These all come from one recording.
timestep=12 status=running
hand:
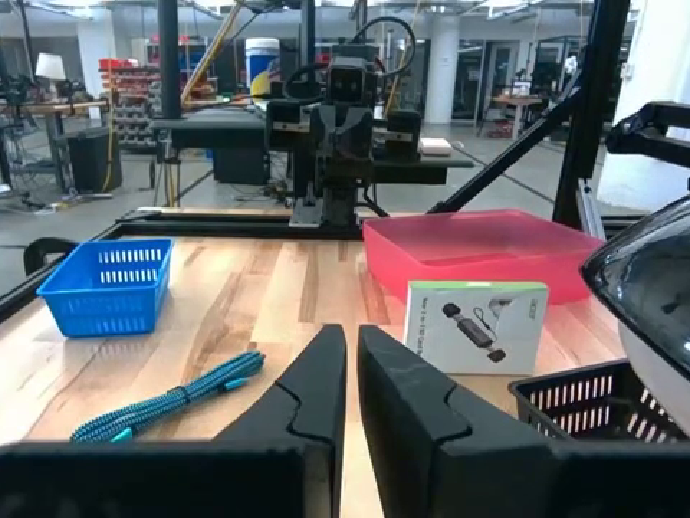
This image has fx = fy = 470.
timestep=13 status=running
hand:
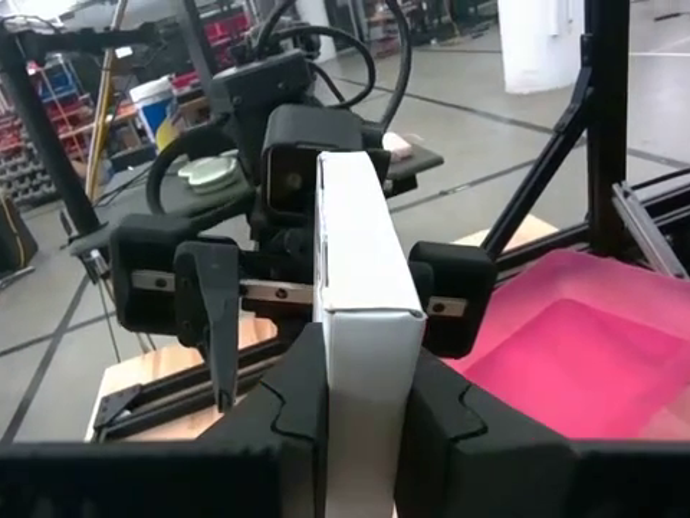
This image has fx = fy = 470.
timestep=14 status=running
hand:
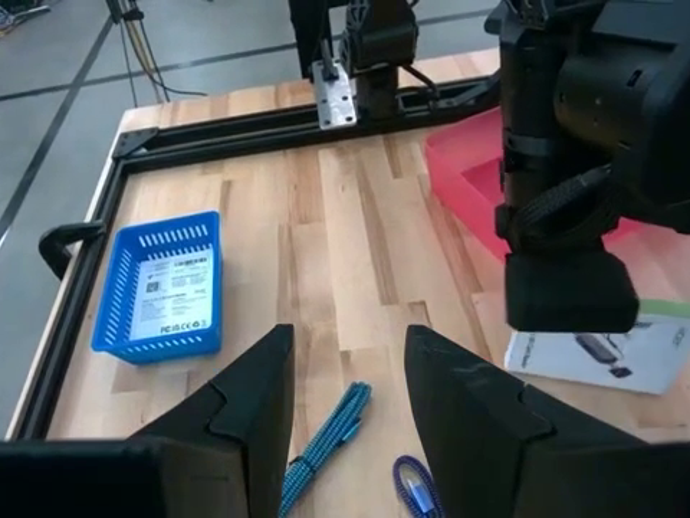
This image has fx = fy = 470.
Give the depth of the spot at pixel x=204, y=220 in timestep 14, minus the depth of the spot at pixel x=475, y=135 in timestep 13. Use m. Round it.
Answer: -3.3 m
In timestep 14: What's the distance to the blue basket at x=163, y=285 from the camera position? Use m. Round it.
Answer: roughly 0.5 m
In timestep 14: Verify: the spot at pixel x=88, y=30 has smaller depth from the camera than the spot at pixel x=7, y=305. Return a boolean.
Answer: false
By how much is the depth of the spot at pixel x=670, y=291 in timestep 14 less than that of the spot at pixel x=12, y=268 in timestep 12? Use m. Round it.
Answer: 1.8 m
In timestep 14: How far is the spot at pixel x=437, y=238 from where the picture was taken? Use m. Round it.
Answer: roughly 0.5 m
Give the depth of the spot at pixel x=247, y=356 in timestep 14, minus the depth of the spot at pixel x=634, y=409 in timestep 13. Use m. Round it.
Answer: -0.3 m
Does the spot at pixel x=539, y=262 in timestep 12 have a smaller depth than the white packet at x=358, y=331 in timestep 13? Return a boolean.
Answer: false
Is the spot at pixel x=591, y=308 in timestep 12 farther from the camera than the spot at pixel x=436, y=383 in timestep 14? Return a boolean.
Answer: true
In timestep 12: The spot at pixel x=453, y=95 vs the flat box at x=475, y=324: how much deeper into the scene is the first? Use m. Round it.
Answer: roughly 3.7 m
